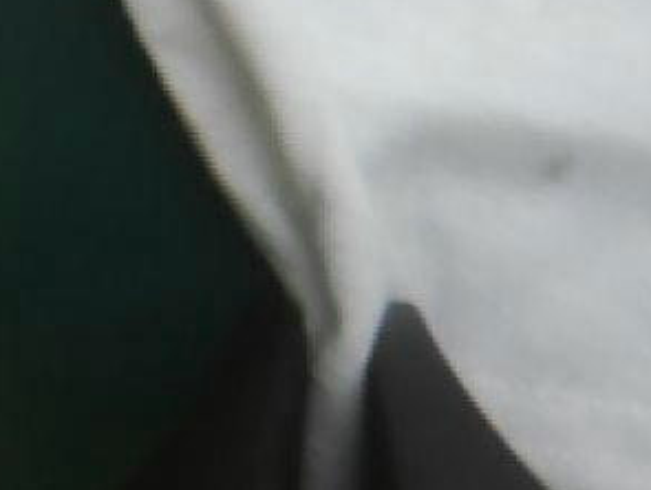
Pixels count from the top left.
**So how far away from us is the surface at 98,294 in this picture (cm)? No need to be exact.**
It's roughly 12 cm from the lens.

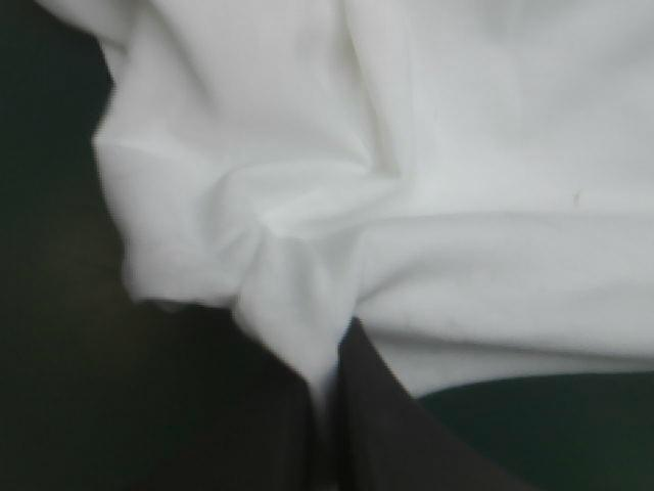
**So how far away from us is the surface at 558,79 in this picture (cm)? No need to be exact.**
It's roughly 17 cm from the lens.

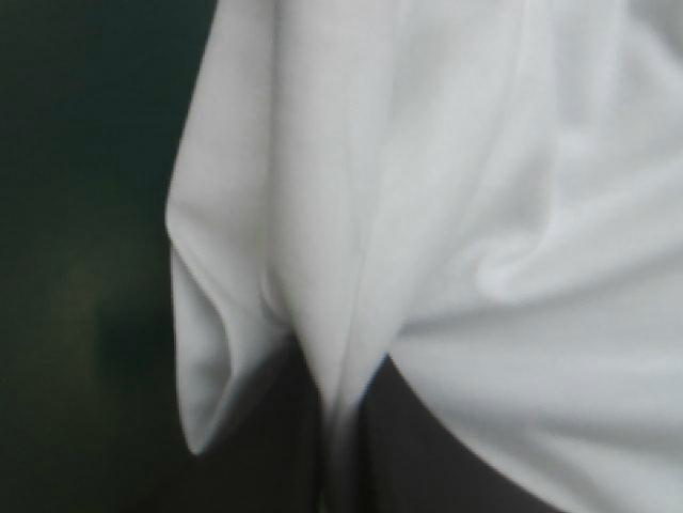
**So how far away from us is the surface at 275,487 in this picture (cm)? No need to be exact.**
It's roughly 6 cm from the lens.

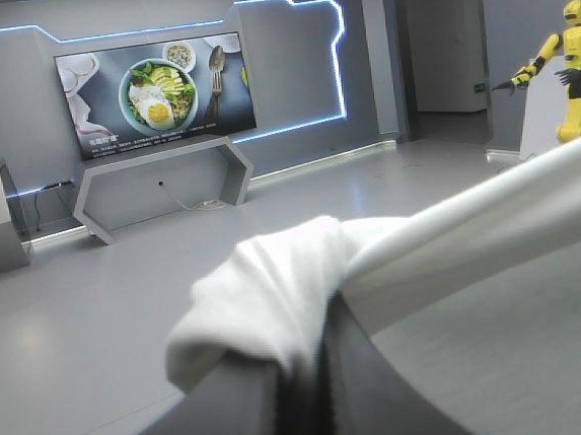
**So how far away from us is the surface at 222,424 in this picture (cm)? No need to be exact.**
It's roughly 7 cm from the lens.

